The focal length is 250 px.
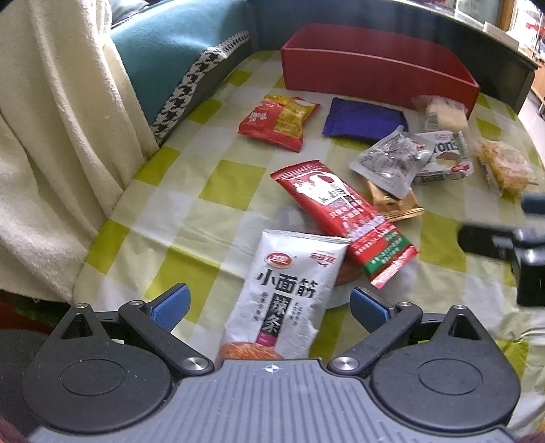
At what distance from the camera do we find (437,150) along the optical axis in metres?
0.225

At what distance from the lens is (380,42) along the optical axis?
34.9cm

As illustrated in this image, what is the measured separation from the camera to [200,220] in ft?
0.794

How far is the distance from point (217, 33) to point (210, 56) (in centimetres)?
10.3

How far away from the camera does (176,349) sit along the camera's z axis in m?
0.066

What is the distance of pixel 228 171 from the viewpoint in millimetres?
270

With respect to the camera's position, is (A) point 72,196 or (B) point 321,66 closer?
(A) point 72,196

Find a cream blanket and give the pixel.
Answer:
(51,136)

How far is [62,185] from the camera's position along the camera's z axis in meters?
0.193

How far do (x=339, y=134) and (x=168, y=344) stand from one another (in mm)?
278

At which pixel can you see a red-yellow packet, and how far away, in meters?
[277, 120], 0.278 meters

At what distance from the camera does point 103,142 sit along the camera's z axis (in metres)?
0.216

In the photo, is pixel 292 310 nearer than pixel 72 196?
Yes

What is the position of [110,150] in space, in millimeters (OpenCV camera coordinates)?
(-175, -88, 229)

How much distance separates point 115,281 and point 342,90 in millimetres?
374

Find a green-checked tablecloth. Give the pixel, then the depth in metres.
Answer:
(218,184), 0.262 metres

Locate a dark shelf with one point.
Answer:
(442, 41)

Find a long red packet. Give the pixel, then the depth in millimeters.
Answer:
[343,217], 205 millimeters

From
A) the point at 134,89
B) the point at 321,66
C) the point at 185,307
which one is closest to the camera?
the point at 185,307

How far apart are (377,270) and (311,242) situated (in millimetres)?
56

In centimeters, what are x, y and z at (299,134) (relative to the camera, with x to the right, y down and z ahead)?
(3.3, -11.0, 27.5)

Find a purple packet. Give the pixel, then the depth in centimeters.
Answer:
(364,118), 28.2 centimeters

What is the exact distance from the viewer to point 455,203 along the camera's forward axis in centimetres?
22.5
